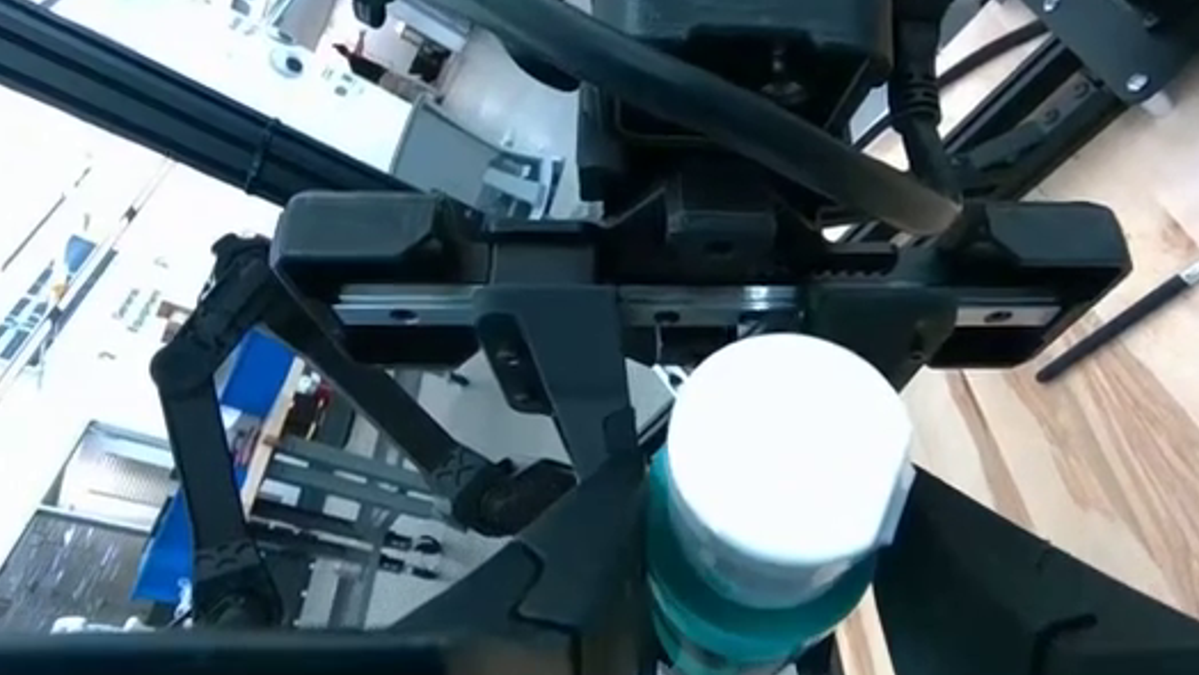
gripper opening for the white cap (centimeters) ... 3
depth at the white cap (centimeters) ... 8
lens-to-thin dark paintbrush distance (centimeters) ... 36
